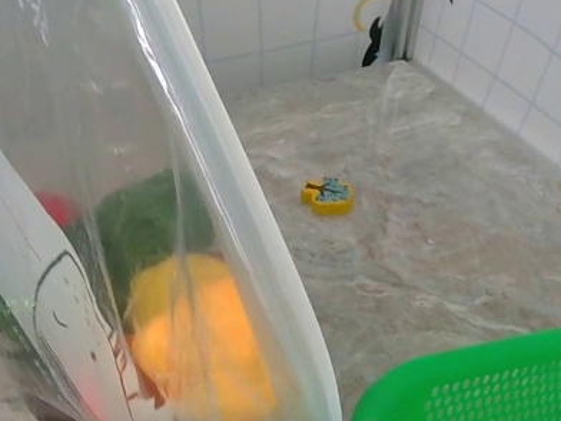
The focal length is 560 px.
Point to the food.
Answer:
(199,337)

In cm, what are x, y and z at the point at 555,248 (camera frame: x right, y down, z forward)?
(28.7, 3.9, 56.0)

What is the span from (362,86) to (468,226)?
1.006ft

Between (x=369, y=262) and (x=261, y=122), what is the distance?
0.894ft

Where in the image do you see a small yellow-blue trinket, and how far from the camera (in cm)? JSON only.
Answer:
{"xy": [328, 196], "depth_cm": 59.5}

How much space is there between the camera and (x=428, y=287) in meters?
0.519

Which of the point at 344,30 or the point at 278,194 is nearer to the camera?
the point at 278,194

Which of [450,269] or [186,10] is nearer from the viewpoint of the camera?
[450,269]

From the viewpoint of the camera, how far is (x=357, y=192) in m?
0.626

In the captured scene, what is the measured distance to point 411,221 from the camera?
0.590 metres

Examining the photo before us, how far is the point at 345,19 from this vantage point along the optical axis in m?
0.861

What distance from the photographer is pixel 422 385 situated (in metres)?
0.338

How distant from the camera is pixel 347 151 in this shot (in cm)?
68.4

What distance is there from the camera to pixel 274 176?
64.4 cm

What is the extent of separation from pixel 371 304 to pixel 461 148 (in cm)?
29.2

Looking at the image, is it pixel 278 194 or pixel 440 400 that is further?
pixel 278 194

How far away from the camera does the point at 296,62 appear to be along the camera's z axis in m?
0.868

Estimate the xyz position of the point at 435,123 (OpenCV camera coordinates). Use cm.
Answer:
(20.7, -11.4, 73.8)
